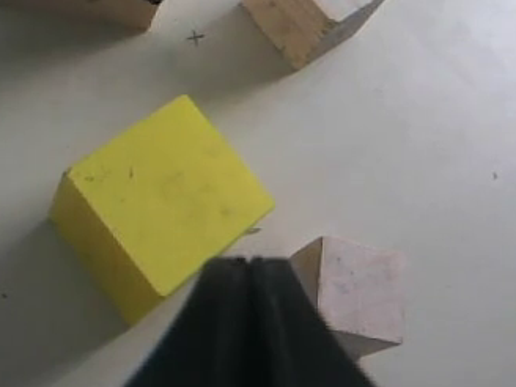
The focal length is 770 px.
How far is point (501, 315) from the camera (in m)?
0.389
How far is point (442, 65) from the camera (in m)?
0.449
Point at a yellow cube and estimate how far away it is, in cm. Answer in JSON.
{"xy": [147, 208], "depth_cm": 28.9}
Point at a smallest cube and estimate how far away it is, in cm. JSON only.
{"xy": [350, 279], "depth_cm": 32.8}
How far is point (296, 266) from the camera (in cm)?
35.3
